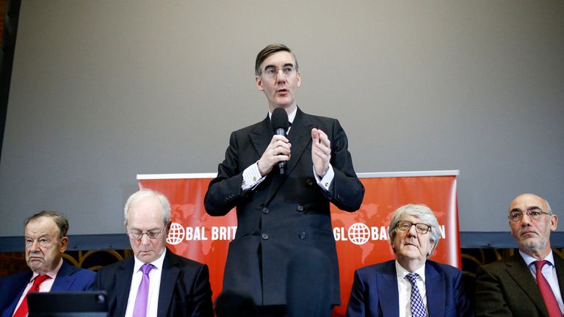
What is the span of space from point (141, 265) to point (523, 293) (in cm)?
198

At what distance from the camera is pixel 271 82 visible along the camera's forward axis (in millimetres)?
2391

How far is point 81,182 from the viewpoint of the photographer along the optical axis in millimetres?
4379

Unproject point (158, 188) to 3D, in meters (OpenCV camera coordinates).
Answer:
(-0.88, 0.21, 3.98)

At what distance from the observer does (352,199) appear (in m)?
2.20

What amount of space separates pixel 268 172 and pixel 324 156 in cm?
23

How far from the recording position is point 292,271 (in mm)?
1534

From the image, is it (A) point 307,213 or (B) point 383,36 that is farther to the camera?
(B) point 383,36

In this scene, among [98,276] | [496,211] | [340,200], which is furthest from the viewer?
[496,211]

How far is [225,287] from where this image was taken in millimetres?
2123

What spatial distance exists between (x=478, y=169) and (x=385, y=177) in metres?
0.85

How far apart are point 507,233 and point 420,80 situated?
134cm

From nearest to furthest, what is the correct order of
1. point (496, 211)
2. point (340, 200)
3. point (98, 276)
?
point (340, 200) → point (98, 276) → point (496, 211)

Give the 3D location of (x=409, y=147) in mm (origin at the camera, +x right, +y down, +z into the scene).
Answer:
(987, -88, 4293)

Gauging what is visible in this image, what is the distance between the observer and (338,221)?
3.78 m

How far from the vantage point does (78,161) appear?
4422 millimetres

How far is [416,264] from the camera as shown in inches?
115

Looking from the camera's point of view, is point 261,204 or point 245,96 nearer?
point 261,204

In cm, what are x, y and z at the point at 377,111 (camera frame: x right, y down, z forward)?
(75, -37, 436)

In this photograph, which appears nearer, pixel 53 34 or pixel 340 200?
pixel 340 200

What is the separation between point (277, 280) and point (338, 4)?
3077 mm

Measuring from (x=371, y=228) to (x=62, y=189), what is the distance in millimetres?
2442

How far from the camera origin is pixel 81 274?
3.03 m
